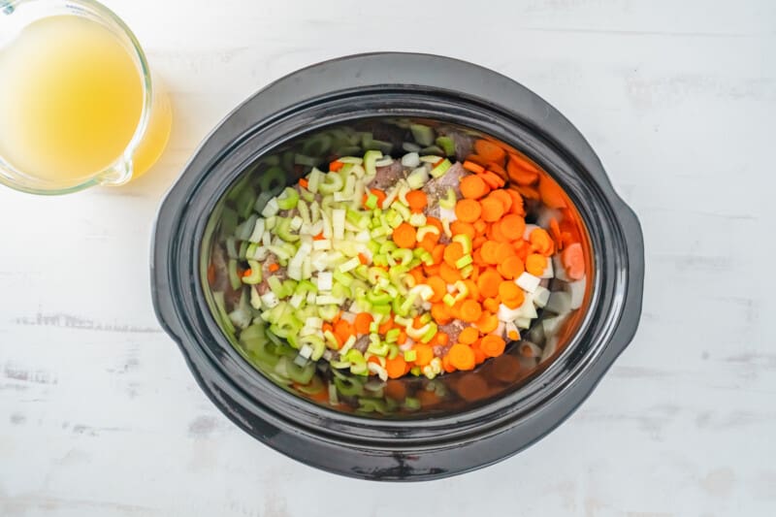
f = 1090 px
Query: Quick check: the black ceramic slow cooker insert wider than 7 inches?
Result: Yes.
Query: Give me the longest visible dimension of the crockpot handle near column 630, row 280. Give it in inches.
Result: 4.4
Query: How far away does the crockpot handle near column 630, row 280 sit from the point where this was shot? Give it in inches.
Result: 32.7
